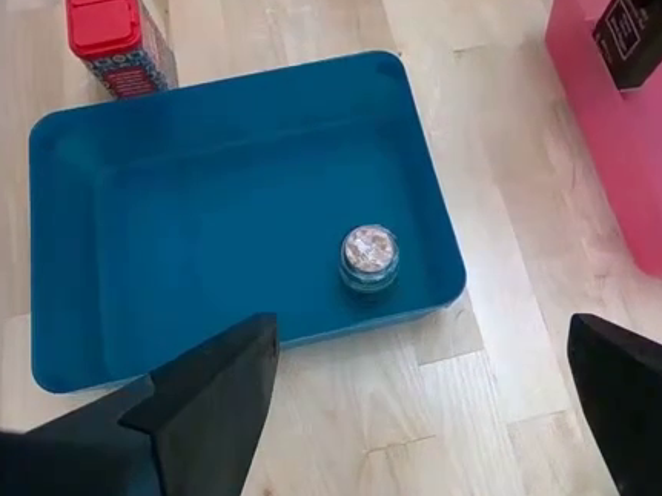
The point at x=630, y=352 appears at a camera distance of 8.1 cm.
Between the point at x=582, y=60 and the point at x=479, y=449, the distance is 29.3 cm.
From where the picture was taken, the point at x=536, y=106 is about 39.7 cm away.
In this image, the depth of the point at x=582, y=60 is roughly 36.0 cm.
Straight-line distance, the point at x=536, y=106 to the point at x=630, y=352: 36.4 cm.
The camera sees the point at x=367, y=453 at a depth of 32.6 cm.
